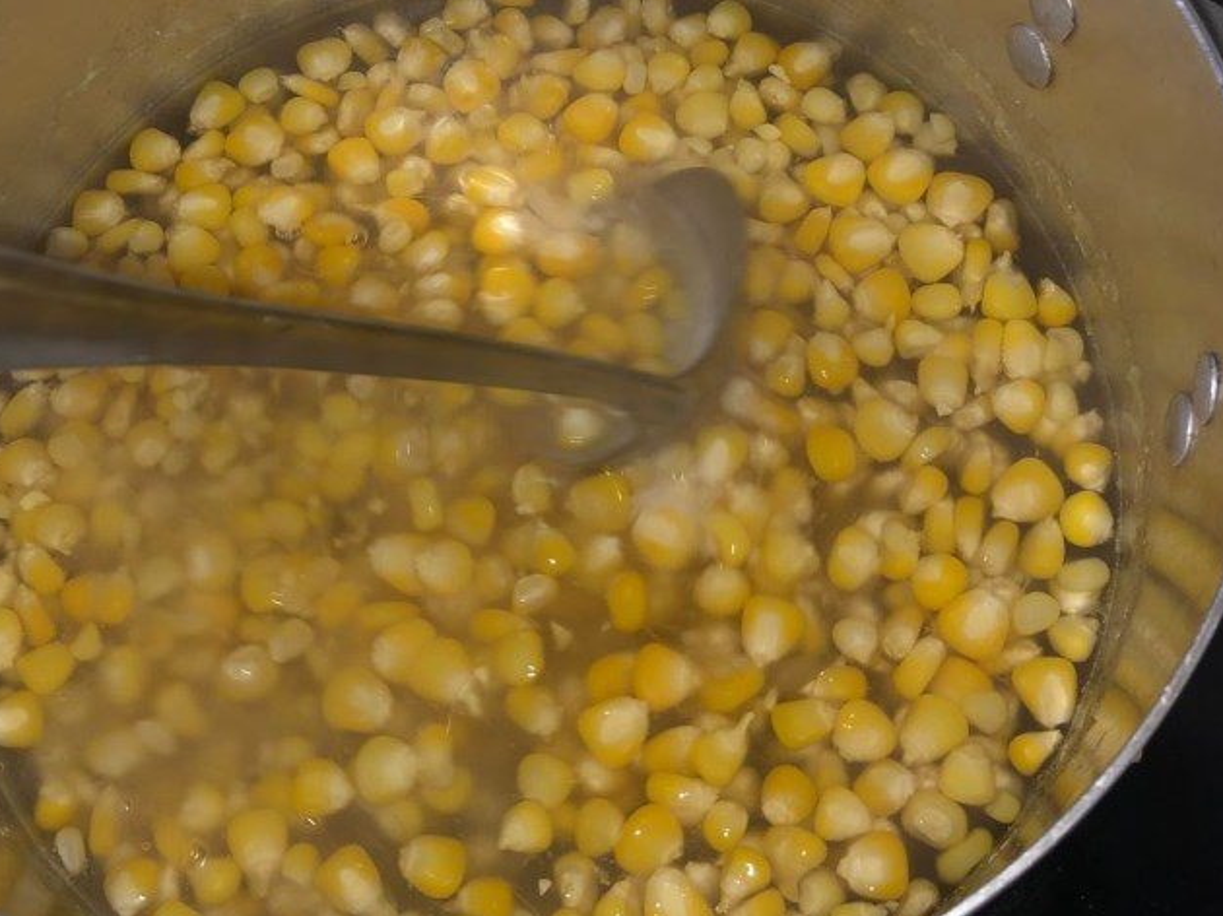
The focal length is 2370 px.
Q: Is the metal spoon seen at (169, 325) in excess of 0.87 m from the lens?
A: Nope
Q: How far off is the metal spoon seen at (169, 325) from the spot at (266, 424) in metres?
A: Close to 0.120 m.
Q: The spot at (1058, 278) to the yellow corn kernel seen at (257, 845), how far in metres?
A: Best guess: 0.196 m.
